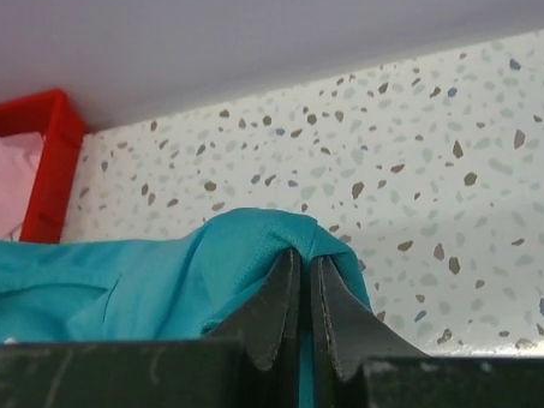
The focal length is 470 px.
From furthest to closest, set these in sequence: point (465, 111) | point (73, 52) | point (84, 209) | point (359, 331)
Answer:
1. point (84, 209)
2. point (73, 52)
3. point (465, 111)
4. point (359, 331)

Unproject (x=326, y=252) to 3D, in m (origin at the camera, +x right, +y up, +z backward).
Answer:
(0.016, -0.014, -0.138)

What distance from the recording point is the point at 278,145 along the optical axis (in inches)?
26.96

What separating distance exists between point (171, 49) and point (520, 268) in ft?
1.825

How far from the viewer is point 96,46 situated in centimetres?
70.4

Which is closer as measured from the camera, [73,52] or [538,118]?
[538,118]

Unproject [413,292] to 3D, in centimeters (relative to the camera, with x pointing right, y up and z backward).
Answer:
(16.2, -10.1, -52.9)

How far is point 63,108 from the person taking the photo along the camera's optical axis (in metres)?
0.785

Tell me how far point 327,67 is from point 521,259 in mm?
392

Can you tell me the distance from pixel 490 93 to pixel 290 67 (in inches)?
11.63

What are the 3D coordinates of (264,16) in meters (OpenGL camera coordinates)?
(-0.009, 0.257, -0.647)

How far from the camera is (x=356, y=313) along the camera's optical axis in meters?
0.091

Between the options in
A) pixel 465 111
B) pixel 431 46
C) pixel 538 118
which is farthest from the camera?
pixel 431 46

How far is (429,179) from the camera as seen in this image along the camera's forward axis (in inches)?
22.84

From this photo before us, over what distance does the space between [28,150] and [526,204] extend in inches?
29.07

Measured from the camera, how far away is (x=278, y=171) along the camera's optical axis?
66.6cm

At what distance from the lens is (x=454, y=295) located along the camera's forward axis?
1.675ft

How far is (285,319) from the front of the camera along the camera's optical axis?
3.54 inches

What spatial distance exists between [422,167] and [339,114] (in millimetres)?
149

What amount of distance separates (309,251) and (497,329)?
429 millimetres

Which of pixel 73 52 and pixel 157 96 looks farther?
pixel 157 96

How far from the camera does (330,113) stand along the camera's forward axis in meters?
0.677

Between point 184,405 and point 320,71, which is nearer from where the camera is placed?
point 184,405
